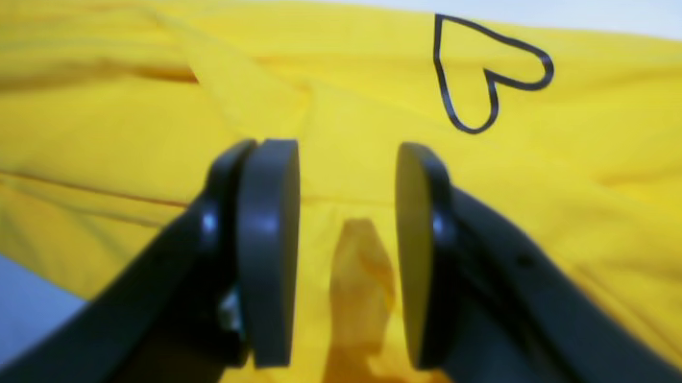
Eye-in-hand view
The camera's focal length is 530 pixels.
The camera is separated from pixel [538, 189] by 187 millimetres.
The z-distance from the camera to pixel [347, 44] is 220 millimetres.
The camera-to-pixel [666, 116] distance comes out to 176 millimetres.
